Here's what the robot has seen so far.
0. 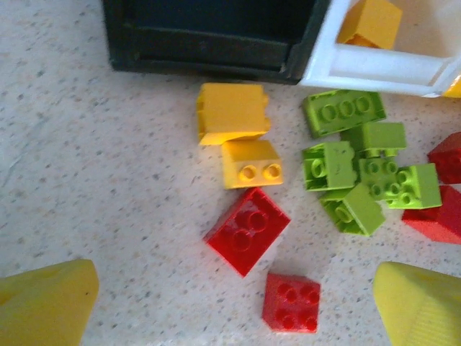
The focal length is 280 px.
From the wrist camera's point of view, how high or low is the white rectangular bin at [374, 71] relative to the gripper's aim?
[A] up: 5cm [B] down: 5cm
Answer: A
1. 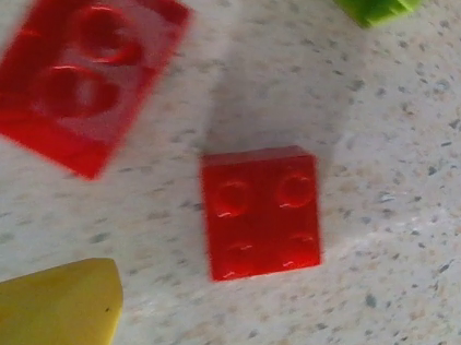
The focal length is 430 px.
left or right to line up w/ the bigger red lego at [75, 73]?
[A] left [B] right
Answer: A
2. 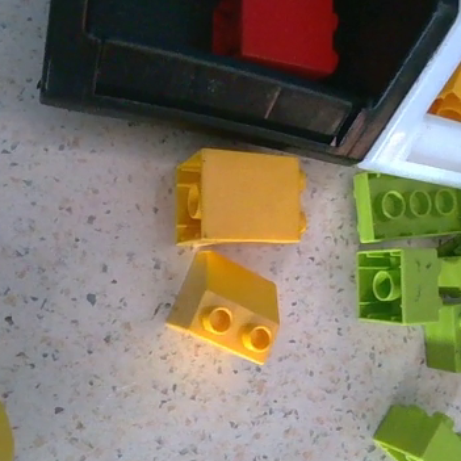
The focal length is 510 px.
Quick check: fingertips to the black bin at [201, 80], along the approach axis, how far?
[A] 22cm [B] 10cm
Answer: B
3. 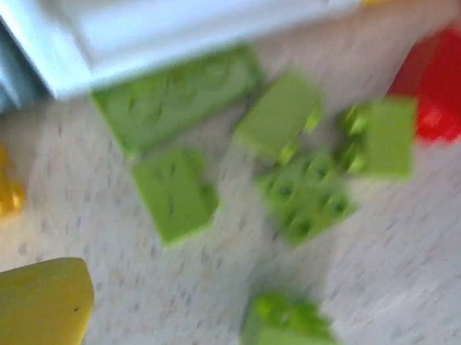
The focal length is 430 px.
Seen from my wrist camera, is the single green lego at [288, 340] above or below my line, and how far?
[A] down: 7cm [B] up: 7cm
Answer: A
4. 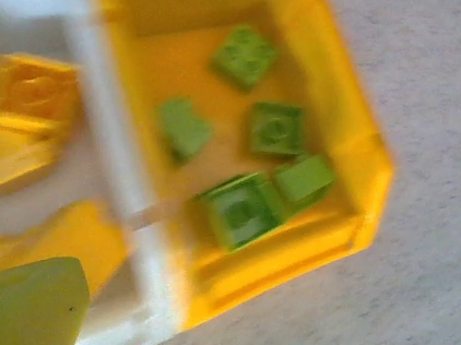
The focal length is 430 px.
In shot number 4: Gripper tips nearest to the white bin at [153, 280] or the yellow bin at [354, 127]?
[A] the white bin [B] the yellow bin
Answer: A
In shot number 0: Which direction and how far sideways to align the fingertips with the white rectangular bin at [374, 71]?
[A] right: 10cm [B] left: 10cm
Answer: A
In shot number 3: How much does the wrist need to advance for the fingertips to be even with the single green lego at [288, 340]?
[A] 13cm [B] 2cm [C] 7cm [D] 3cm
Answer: D
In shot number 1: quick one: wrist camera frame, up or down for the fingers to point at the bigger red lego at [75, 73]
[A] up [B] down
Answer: A
